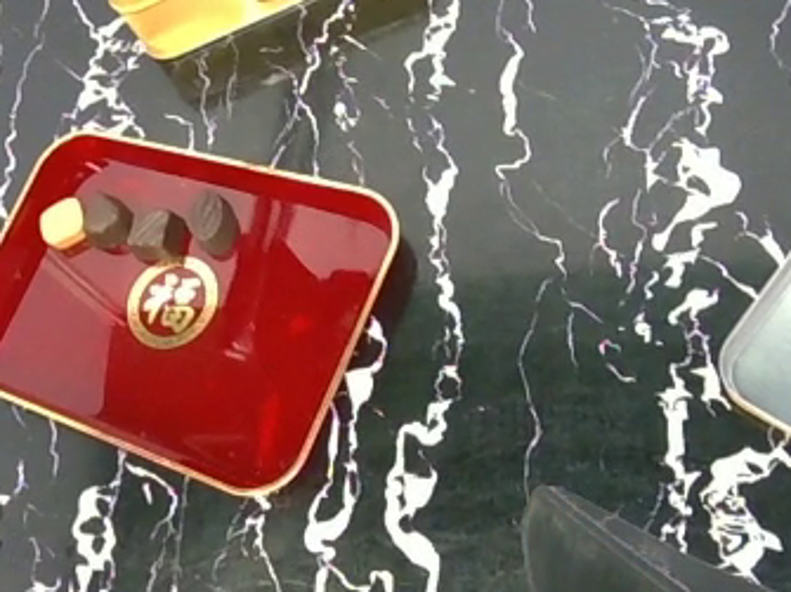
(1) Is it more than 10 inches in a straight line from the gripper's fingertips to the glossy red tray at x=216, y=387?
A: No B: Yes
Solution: B
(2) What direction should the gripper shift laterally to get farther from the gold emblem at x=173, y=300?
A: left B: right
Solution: B
